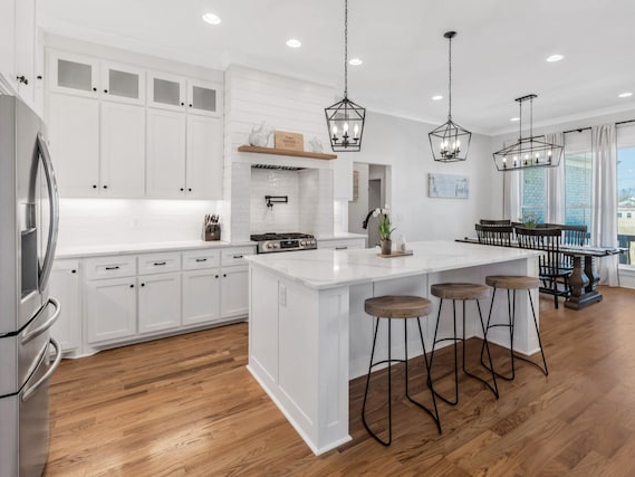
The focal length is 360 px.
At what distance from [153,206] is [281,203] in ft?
5.17

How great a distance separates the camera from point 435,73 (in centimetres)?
447

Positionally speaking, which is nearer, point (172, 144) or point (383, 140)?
point (172, 144)

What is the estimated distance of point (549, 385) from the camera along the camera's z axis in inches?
101

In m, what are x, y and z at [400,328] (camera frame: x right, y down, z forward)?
(0.69, 0.75, 2.95)

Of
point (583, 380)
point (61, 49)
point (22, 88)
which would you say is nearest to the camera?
point (22, 88)

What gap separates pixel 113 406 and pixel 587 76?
242 inches

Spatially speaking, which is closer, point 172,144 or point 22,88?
point 22,88

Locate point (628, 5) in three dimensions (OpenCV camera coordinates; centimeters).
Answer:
(262, -196, 292)

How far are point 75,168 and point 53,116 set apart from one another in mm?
477

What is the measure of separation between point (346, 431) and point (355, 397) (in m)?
0.46

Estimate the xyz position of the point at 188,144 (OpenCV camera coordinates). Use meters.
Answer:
(-1.44, -1.05, 4.06)

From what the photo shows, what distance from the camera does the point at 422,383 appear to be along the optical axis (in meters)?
2.65

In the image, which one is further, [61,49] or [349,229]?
[349,229]

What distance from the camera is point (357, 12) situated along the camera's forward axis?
10.3 feet

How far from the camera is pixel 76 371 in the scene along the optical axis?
116 inches

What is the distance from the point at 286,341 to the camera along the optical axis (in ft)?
7.56

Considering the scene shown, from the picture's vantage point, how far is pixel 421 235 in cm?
664

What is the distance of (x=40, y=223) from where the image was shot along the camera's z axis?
1.64 m

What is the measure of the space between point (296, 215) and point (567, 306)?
378cm

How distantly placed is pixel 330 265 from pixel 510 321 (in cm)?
174

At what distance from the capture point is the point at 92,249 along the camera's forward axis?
348cm

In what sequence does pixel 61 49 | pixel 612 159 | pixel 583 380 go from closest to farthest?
pixel 583 380
pixel 61 49
pixel 612 159
